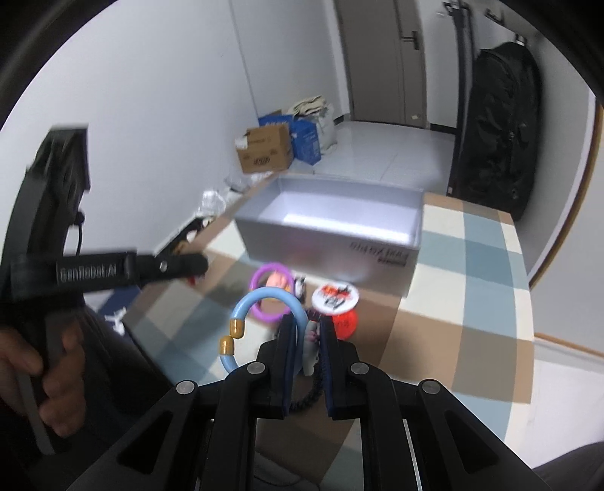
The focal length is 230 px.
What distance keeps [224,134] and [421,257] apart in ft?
3.953

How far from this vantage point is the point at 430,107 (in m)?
1.681

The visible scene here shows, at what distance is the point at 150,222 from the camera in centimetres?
85.9

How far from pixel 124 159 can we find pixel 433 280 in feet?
3.487

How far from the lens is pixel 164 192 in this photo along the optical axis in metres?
0.876

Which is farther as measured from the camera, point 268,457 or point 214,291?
point 214,291

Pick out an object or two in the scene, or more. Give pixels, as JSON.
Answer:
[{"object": "blue bracelet", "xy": [241, 313]}]

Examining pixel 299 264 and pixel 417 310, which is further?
pixel 299 264

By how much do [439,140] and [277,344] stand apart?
2241 millimetres

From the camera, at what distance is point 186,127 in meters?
0.845

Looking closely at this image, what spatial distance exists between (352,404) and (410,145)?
195.4 cm

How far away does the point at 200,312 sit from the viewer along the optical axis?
222 millimetres

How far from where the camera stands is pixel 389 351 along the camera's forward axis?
16.8 centimetres

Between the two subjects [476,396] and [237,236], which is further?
[237,236]

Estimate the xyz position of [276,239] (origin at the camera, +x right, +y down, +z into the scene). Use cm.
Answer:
(-3.1, -2.2, 22.0)

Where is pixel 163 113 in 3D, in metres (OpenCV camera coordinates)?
(-0.632, -0.647, 0.711)

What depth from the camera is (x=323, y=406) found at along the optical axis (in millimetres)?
145

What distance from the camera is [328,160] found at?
1.449 meters
